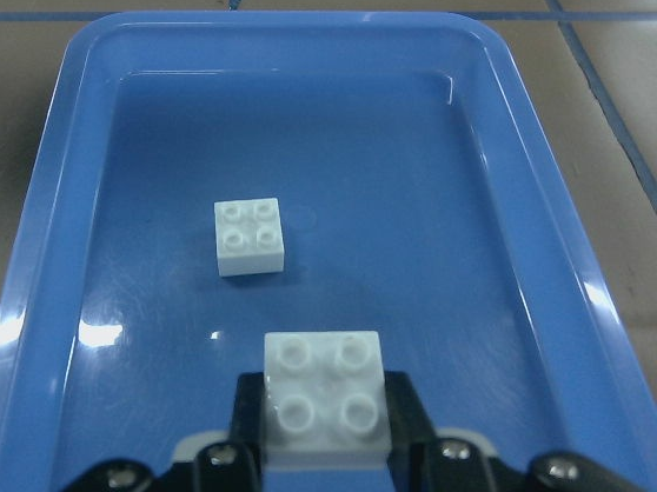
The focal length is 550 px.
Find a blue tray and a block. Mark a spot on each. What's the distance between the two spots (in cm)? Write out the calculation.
Blue tray: pixel (389, 126), depth ≈ 33.2 cm
Block: pixel (325, 409), depth ≈ 14.0 cm
Difference in the image plane ≈ 11.5 cm
Depth difference = 33.2 − 14.0 = 19.2 cm
Straight-line distance = √(difference in the image plane² + depth difference²) = √(11.5² + 19.2²) = 22.4 cm
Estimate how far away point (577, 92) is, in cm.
35.7
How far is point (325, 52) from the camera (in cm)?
35.0
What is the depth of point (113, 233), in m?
0.283
